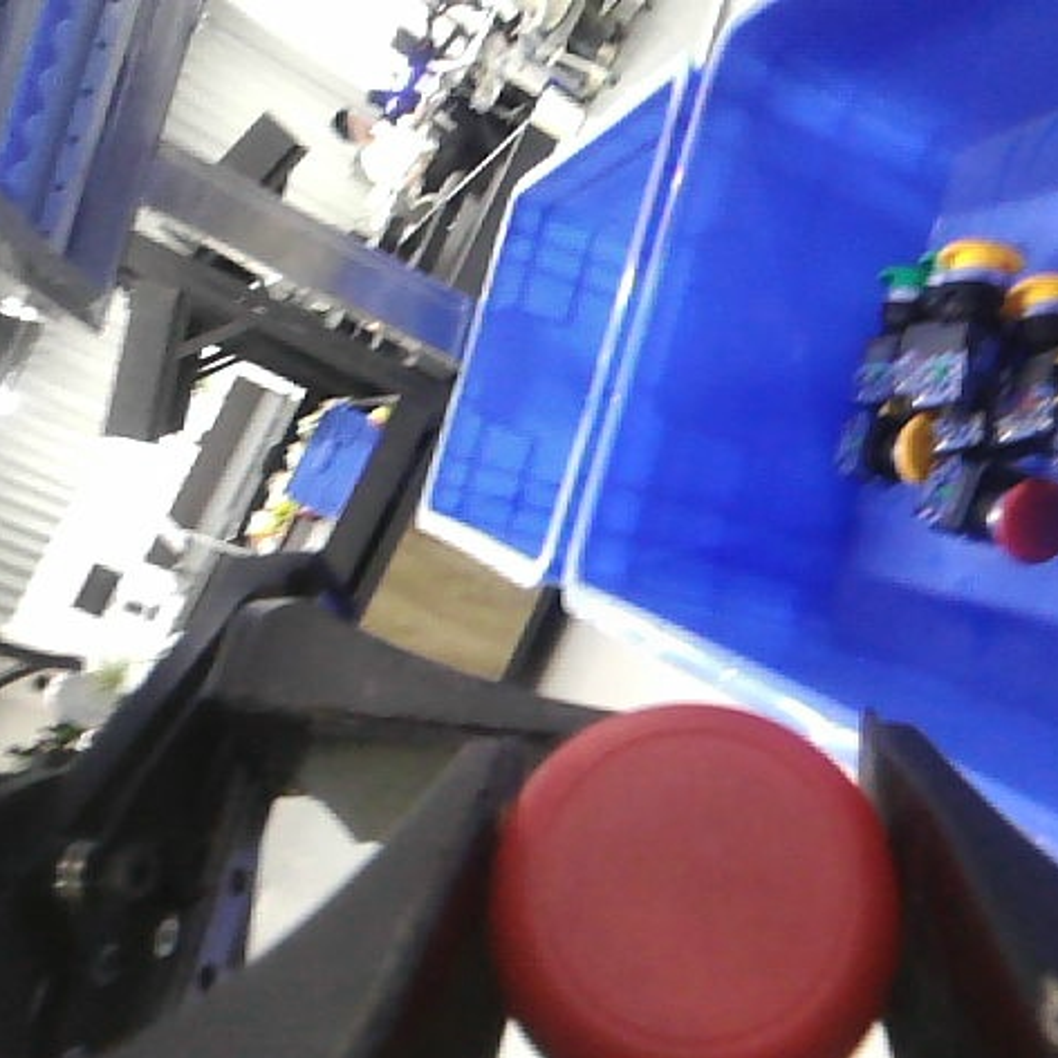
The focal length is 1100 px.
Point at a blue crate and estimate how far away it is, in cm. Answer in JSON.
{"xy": [514, 453], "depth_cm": 101.6}
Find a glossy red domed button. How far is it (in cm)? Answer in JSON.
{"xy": [693, 879], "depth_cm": 10.1}
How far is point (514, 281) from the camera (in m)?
1.01
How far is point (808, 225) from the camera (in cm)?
61.7
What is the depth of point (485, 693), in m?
0.18
